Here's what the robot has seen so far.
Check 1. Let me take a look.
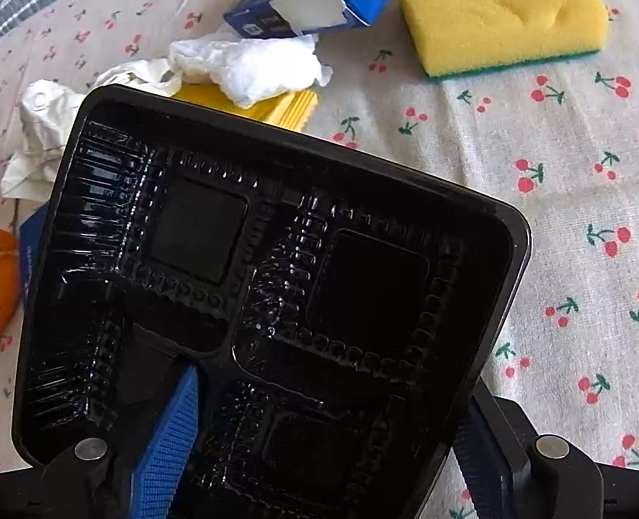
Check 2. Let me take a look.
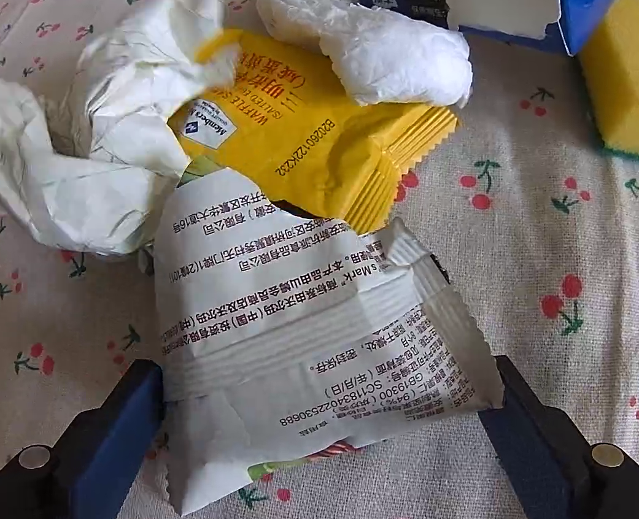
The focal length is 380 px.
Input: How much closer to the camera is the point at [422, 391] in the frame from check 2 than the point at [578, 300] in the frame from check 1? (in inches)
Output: 1.9 in.
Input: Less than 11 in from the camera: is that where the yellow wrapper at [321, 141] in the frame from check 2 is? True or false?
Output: True.
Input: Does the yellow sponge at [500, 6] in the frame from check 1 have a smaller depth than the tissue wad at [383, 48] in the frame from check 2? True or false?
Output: False.
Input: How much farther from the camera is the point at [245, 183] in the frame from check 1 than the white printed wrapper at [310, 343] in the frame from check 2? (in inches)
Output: 0.8 in.
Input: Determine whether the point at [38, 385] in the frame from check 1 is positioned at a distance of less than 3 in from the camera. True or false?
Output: False.
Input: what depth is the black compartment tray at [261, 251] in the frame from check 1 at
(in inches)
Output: 4.4 in.
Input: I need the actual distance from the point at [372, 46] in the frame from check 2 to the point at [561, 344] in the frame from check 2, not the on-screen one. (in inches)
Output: 3.8 in.
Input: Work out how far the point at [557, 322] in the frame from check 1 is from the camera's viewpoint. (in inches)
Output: 5.6 in.
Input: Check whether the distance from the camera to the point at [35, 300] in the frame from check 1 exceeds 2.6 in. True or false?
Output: True.
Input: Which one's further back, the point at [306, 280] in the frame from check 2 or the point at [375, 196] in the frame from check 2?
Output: The point at [375, 196] in the frame from check 2.
